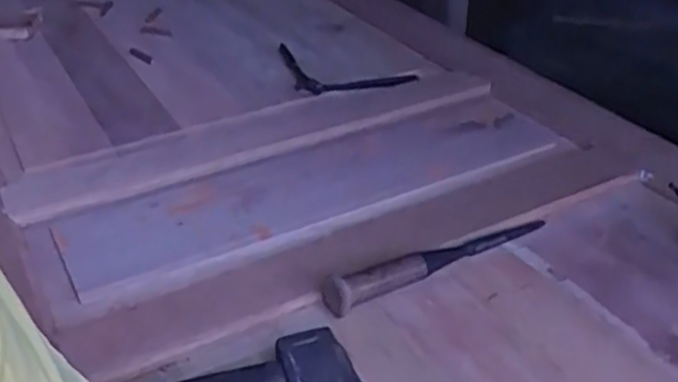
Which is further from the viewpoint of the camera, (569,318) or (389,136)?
(389,136)

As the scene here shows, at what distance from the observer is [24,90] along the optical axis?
132.4 cm

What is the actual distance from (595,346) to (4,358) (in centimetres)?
62.6

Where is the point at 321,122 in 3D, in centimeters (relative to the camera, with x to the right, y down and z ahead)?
(-2.9, -11.2, 118.3)

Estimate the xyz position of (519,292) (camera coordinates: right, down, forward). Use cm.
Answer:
(20.7, 11.6, 82.3)

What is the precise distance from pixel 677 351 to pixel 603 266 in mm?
155

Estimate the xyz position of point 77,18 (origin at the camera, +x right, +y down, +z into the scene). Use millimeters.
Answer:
(-580, -383, 1596)

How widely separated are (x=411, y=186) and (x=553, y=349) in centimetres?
33.5

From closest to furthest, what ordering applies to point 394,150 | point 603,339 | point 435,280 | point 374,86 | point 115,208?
point 603,339, point 435,280, point 115,208, point 394,150, point 374,86

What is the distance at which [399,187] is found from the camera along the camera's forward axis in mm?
1011

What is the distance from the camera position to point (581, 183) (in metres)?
1.004

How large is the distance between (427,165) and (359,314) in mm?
341

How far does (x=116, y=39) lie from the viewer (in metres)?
1.497

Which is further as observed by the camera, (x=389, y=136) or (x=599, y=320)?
(x=389, y=136)

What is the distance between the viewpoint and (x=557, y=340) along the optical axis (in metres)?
0.761

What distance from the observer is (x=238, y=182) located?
1.027 metres

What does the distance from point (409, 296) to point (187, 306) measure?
9.90 inches

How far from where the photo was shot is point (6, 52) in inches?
56.75

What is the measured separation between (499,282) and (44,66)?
985mm

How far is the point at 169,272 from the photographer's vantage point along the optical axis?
86.1 centimetres

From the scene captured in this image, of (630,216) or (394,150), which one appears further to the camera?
(394,150)

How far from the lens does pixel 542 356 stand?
743 mm

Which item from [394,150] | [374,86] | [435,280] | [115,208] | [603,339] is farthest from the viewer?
[374,86]
